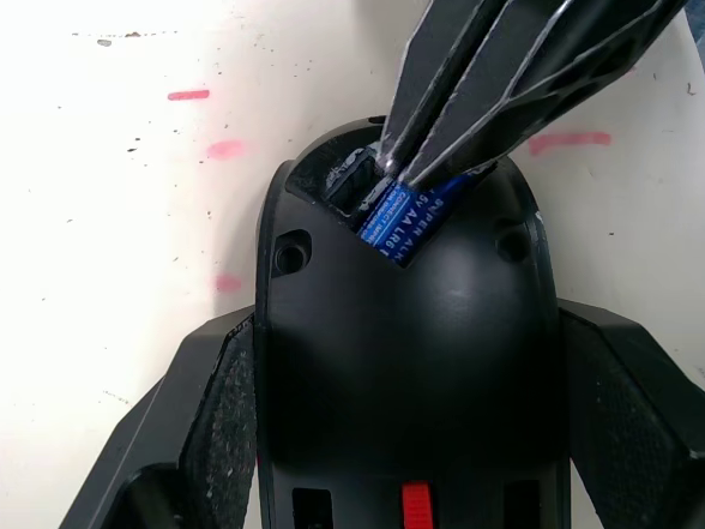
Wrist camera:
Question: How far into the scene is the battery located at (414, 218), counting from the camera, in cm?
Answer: Roughly 8.2 cm

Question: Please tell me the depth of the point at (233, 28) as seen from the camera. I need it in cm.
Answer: Roughly 12.8 cm

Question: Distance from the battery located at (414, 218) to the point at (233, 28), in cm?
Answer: Roughly 8.5 cm

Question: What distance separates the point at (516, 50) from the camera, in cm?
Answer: Roughly 6.3 cm

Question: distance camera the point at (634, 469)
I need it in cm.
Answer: Roughly 6.1 cm

